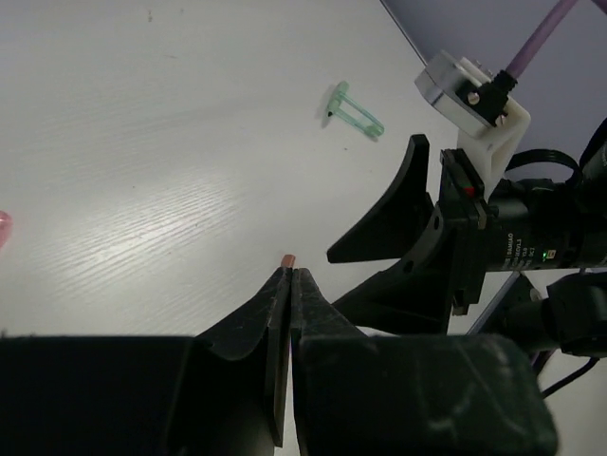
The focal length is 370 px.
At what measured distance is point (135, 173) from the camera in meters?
0.33

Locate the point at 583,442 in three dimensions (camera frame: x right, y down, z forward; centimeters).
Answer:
(37.3, 28.0, 49.5)

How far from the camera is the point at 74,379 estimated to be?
0.03m

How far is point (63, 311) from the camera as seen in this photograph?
26.8 cm

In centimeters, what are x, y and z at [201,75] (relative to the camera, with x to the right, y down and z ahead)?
(-11.6, -17.4, 40.8)

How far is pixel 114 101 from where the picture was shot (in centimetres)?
34.6

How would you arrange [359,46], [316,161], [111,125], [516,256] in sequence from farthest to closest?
[359,46], [316,161], [111,125], [516,256]

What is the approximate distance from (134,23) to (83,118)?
13.7cm

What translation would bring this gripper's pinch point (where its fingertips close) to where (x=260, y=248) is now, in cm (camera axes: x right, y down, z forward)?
(-3.9, -0.2, 21.7)

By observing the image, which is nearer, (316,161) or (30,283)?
(30,283)

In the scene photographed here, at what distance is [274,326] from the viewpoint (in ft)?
0.28

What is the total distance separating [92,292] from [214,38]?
12.66 inches

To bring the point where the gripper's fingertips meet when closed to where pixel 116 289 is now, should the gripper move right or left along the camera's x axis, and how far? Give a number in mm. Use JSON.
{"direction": "left", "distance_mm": 144}

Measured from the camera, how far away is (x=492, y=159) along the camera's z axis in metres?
0.19

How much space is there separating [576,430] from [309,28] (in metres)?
0.67

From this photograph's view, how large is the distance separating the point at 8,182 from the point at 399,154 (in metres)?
0.45

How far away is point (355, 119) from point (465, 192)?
1.106 feet

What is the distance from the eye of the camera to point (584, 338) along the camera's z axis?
38.7cm

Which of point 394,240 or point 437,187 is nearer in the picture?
point 394,240

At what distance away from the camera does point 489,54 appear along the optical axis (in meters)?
0.64

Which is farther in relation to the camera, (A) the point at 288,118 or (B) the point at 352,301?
(A) the point at 288,118

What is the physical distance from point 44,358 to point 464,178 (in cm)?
21.1

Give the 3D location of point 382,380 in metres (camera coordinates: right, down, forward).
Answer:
(0.007, 0.013, 0.032)

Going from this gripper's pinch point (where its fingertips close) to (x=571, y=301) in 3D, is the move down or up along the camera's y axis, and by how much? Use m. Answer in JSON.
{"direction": "down", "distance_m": 0.059}

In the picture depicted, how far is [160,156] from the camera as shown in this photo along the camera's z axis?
0.35m

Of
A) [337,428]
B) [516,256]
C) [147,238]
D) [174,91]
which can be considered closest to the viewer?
[337,428]

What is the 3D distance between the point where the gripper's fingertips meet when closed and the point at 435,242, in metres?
0.09
